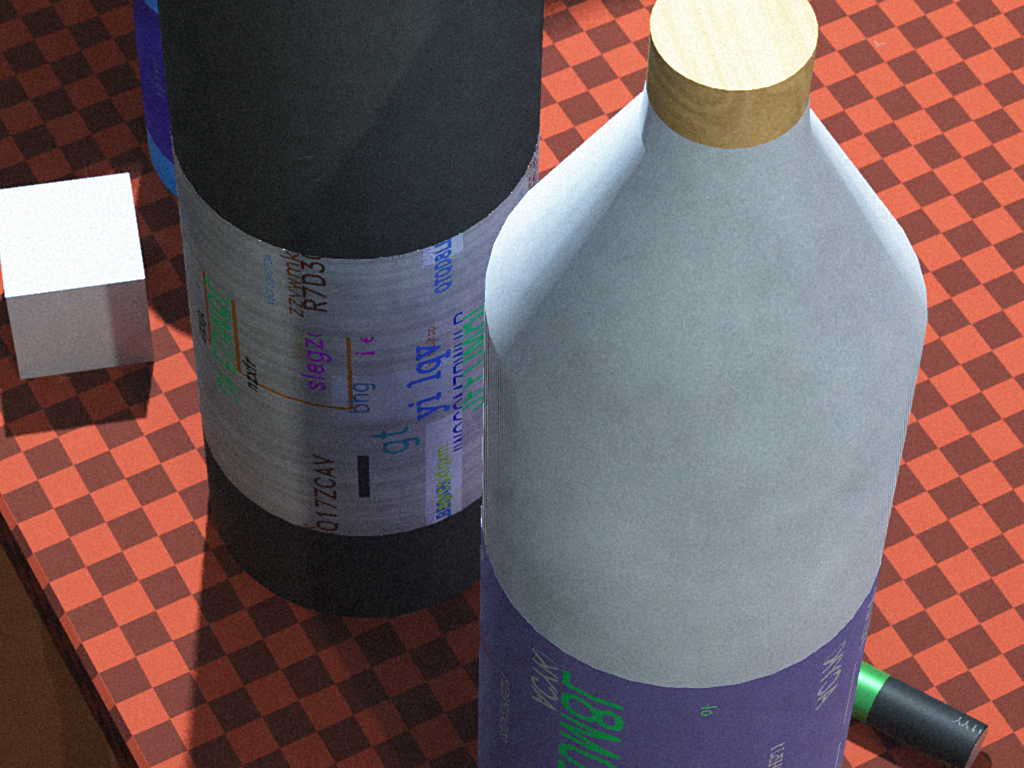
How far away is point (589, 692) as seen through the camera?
0.69 meters

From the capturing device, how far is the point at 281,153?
0.72m

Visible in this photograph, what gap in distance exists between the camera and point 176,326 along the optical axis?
3.043 feet

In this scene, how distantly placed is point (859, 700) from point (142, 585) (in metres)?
0.20

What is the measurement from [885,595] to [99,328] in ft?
0.75

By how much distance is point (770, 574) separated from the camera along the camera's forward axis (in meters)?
0.65

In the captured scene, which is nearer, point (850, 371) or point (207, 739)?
point (850, 371)

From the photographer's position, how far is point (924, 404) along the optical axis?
915 millimetres

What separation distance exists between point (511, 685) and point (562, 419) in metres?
0.11

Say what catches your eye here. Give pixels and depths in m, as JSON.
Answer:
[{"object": "block", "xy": [74, 276], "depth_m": 0.889}, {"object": "bottle", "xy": [692, 419], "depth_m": 0.611}]

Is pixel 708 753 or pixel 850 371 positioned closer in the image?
pixel 850 371

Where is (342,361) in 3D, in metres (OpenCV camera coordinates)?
(-0.041, -0.005, 0.777)

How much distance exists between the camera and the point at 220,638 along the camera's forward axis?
0.87m

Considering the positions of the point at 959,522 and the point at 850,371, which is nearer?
the point at 850,371

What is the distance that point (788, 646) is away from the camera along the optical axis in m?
0.68

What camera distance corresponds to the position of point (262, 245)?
2.458 feet

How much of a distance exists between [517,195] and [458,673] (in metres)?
0.16

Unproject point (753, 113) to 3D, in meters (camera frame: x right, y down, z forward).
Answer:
(0.043, -0.048, 0.576)
